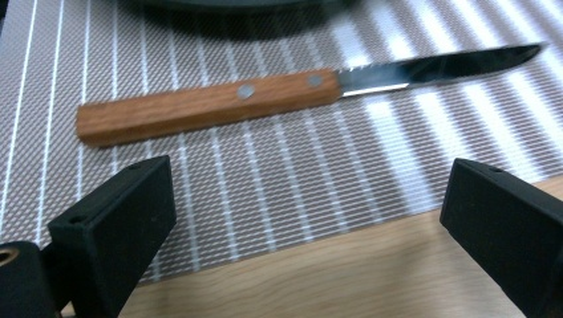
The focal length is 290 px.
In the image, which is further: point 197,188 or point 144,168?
point 197,188

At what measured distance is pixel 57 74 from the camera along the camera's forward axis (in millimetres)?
127

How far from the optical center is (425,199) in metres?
0.105

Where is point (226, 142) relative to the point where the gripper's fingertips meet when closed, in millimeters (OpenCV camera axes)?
(-31, -14, 0)

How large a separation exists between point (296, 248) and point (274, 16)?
0.367 feet

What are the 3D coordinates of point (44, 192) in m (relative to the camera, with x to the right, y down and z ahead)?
(-0.087, 0.012, 0.105)

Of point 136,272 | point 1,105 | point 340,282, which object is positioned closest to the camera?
point 136,272

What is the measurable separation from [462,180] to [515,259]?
0.022 meters

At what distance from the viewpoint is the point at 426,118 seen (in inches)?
4.71

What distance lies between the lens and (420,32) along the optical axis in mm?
140

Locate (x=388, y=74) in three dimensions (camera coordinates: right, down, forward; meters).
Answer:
(0.046, -0.036, 0.123)

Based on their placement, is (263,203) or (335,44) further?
(335,44)

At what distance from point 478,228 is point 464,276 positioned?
3.0 centimetres

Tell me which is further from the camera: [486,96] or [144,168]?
[486,96]

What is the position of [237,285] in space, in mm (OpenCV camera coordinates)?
(-14, 41, 93)

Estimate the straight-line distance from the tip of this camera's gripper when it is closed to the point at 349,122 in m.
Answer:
0.029

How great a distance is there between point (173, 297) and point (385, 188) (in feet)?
0.268

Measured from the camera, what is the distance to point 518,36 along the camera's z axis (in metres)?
0.139

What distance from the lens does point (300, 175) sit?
0.108 m

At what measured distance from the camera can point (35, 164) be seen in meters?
0.109

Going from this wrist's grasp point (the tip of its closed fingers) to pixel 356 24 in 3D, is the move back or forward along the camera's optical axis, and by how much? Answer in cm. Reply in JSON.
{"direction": "forward", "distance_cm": 2.8}

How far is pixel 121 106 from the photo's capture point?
105 millimetres

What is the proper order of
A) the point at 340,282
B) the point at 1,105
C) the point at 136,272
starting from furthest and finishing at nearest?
the point at 1,105
the point at 340,282
the point at 136,272

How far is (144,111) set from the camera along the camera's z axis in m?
0.105

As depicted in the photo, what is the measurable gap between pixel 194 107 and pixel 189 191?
0.101 feet

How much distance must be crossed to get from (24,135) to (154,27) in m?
0.073

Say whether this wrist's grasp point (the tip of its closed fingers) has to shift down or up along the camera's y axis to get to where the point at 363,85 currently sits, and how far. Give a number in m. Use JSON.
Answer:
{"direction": "up", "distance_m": 0.038}
